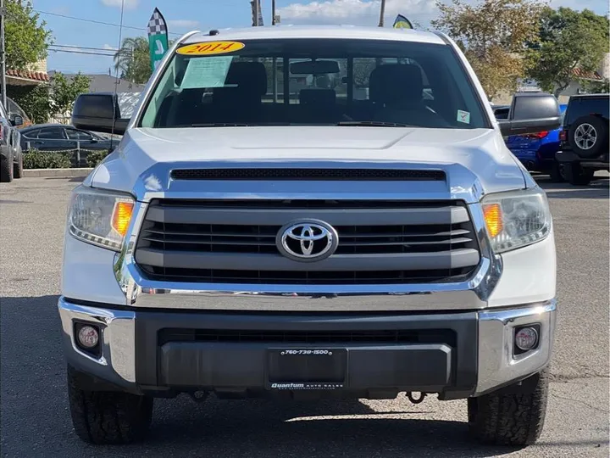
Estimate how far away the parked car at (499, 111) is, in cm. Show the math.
Endpoints: (492, 108), (509, 108)
True size ≈ 33.8 cm
Apparent size = 509 - 492 = 17 px
Focal length ≈ 950 px
Distance from the camera = focal length · true size / apparent size = 950 · 33.8 / 17 = 1888.8 cm
